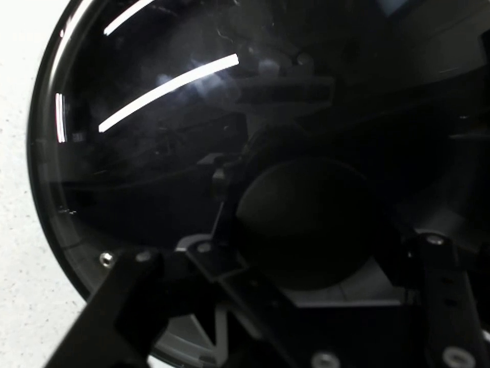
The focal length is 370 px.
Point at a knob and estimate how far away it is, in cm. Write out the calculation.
Position in the image: (305, 225)
Endpoints: (297, 160), (313, 288)
Span in pixels = √((313 − 297)² + (288 − 160)²) = 129 px
Physical span ≈ 5.1 cm
Depth = focal length × physical span / span in pixels = 370 × 5.1 / 129 = 14.6 cm
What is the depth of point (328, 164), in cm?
14.2
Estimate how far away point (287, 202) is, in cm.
14.4
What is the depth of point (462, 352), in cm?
7.0
